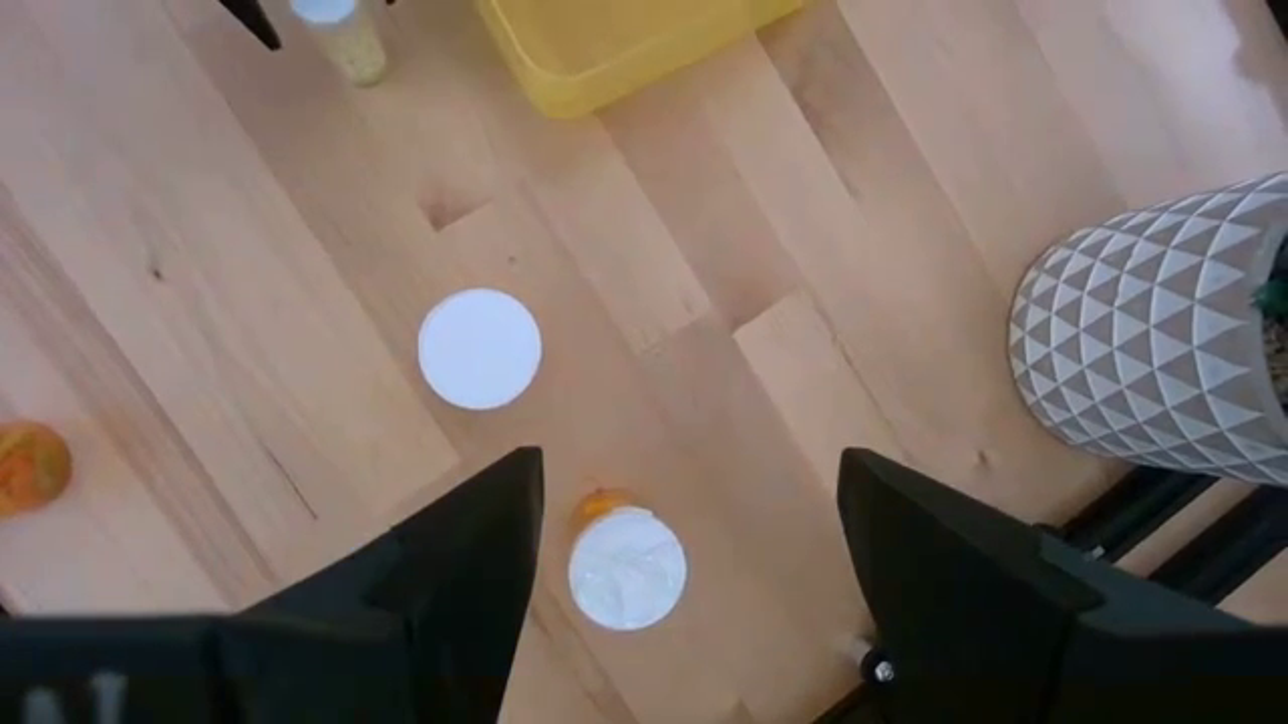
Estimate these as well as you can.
Query: The white cap at x=628, y=566 — how wide is it in reality, in millimeters? A rough figure will do.
Result: 44 mm
Query: Find the real distance, not the image one, between the orange bottle at x=33, y=445 and the white cap at x=628, y=566. Use millimeters. A rough figure will do.
Result: 244 mm
